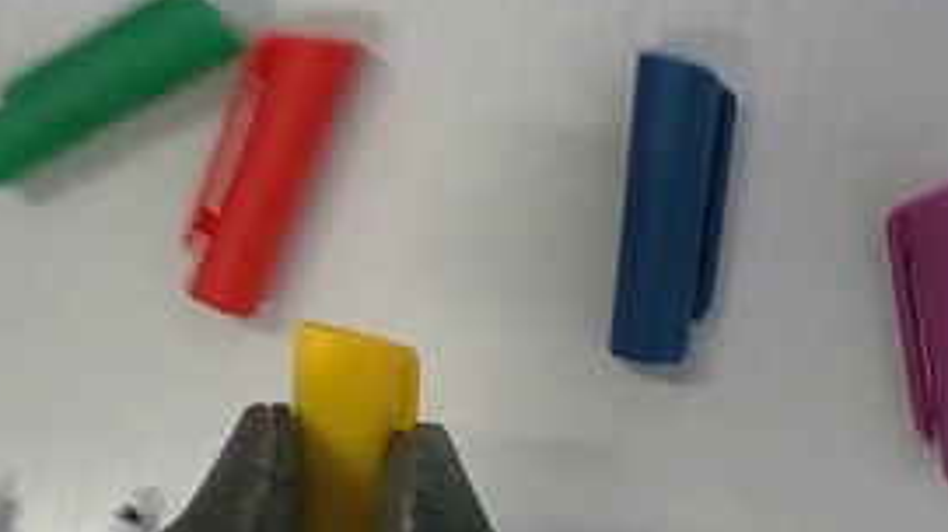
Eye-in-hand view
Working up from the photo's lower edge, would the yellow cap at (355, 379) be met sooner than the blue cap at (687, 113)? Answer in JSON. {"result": "yes"}
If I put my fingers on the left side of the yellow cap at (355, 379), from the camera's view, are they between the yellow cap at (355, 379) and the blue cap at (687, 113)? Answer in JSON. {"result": "no"}
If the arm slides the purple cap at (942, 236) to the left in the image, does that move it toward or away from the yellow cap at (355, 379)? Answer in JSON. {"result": "toward"}
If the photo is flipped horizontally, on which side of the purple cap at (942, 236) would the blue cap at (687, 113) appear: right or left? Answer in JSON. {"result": "right"}
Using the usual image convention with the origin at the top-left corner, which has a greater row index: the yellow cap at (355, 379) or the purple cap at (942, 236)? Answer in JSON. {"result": "the yellow cap"}
